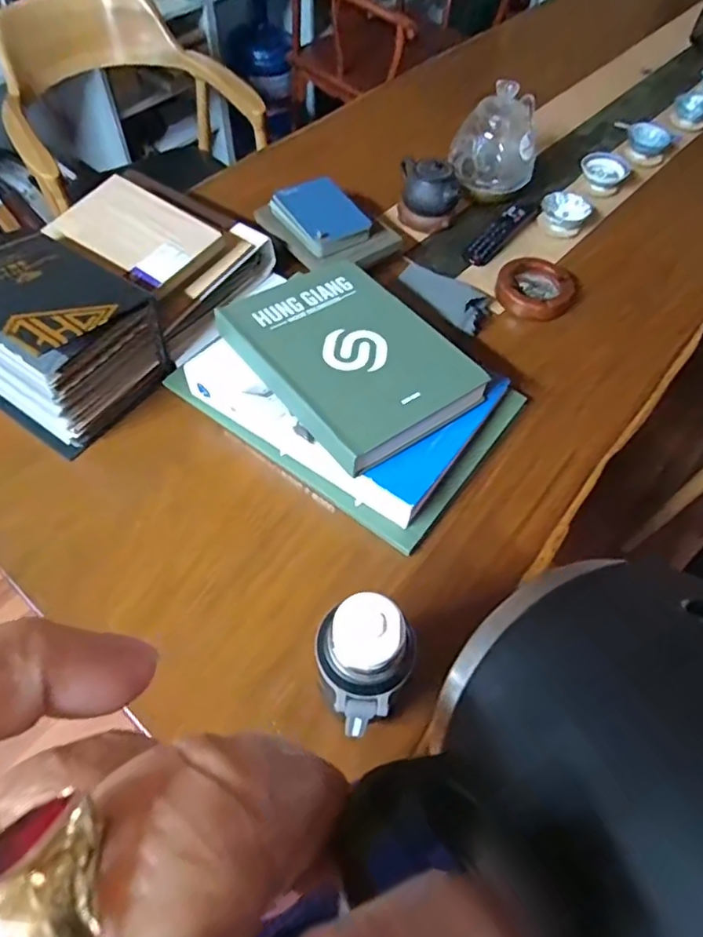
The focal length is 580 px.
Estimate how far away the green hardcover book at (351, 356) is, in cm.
73.5
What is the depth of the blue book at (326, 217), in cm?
91.5
